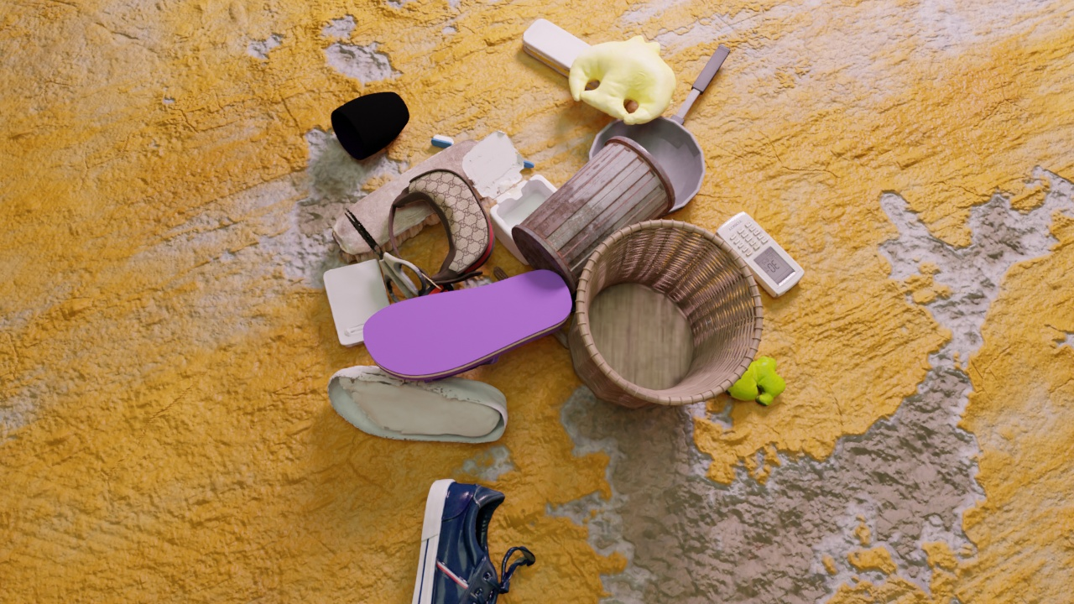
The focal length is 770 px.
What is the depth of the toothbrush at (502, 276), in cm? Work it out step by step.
Edges: (492, 269), (568, 346)
Real size parallel to the image plane ≈ 15.6 cm
Size in pixels = √((568 - 492)² + (346 - 269)²) = 108 px
Distance from the camera = focal length × real size / size in pixels = 770 × 15.6 / 108 = 111.2 cm
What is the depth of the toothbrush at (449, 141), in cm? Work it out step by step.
Edges: (430, 138), (533, 163)
Real size parallel to the image plane ≈ 16.5 cm
Size in pixels = √((533 - 430)² + (163 - 138)²) = 106 px
Distance from the camera = focal length × real size / size in pixels = 770 × 16.5 / 106 = 119.9 cm
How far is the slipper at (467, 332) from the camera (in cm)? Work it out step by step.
Edges: (366, 349), (572, 302)
Real size parallel to the image plane ≈ 27.8 cm
Size in pixels = √((572 - 366)² + (349 - 302)²) = 211 px
Distance from the camera = focal length × real size / size in pixels = 770 × 27.8 / 211 = 101.5 cm
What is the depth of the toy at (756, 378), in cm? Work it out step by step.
Edges: (775, 359), (738, 400)
Real size parallel to the image plane ≈ 7.7 cm
Size in pixels = √((775 - 738)² + (400 - 359)²) = 55 px
Distance from the camera = focal length × real size / size in pixels = 770 × 7.7 / 55 = 107.8 cm
